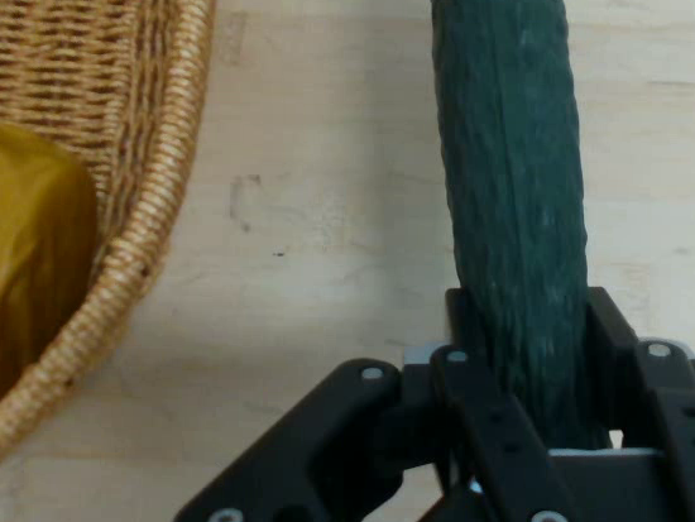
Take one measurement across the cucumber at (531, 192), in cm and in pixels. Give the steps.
True size ≈ 3.2 cm
Edges: (448, 201), (583, 188)
Apparent size = √((583 - 448)² + (201 - 188)²) = 136 px
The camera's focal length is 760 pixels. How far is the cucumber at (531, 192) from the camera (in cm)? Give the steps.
Distance = focal length × true size / apparent size = 760 × 3.2 / 136 = 17.9 cm
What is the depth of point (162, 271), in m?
0.266
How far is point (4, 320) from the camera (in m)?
0.211
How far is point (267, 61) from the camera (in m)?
0.291
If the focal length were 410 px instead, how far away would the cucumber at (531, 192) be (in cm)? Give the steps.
Distance = focal length × true size / apparent size = 410 × 3.2 / 136 = 9.6 cm
